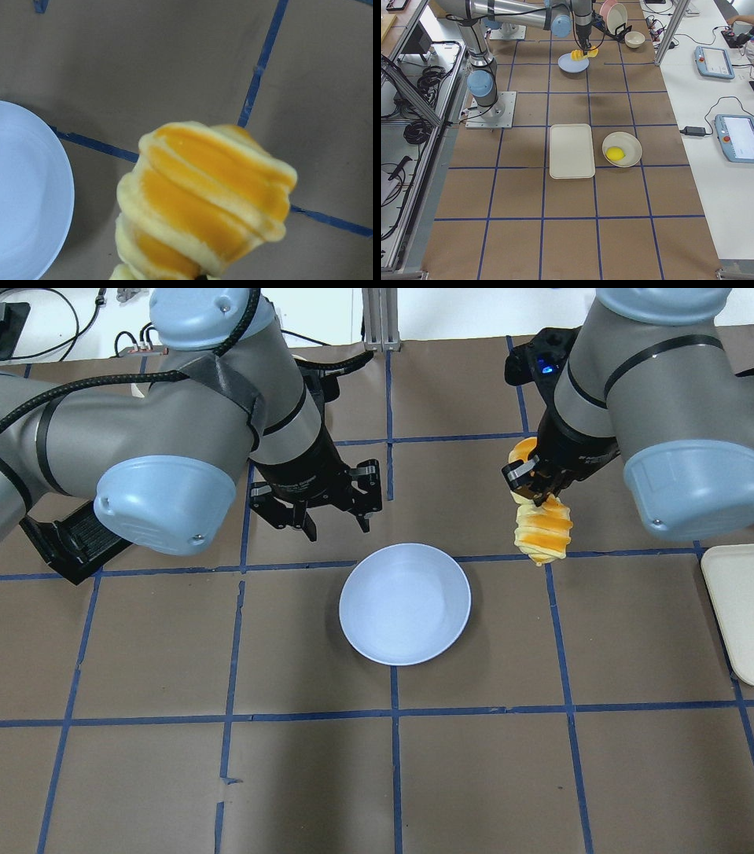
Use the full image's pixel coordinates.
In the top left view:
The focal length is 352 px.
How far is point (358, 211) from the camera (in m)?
0.38
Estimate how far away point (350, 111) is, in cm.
37.8
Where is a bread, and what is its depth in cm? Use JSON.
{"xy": [206, 201], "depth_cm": 15.8}
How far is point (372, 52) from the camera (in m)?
0.38
